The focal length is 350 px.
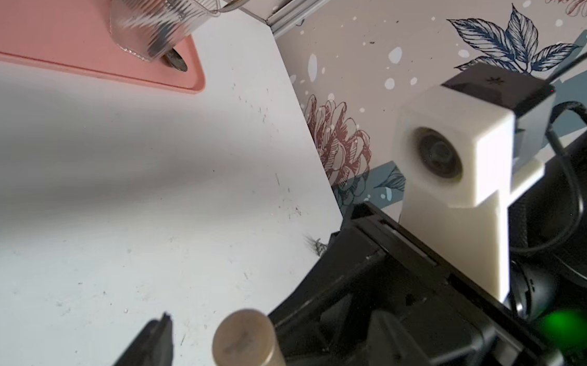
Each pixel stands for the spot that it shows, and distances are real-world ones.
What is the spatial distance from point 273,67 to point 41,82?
1.744ft

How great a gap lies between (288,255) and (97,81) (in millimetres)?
351

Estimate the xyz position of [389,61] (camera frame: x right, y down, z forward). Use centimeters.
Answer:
(21.9, -26.4, 79.1)

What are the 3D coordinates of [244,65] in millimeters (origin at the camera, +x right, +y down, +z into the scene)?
(-96, -214, 653)

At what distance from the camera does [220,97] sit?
1.785ft

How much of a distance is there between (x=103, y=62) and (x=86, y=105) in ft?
0.199

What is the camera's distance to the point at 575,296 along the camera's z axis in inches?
8.86

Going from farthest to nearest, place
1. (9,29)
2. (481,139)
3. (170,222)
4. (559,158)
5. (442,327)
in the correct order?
(170,222)
(9,29)
(559,158)
(442,327)
(481,139)

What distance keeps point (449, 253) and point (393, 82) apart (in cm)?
69.1

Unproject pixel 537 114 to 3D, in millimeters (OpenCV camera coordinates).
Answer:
(79, -22, 118)

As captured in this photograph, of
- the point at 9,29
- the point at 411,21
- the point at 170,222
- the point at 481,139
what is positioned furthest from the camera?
the point at 411,21

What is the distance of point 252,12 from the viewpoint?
2.745ft

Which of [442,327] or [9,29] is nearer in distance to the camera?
[442,327]

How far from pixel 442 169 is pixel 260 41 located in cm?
70.7

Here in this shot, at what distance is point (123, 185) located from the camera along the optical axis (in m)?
0.344

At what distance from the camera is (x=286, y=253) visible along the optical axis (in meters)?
0.556

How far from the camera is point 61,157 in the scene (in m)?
0.298

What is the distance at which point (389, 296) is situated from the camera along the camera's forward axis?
168mm

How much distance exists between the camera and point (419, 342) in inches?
5.35

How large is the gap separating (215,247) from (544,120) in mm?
367

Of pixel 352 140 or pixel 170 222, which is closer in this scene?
pixel 170 222

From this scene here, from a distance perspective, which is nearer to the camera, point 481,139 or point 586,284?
point 481,139

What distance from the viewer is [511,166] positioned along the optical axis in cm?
12.3
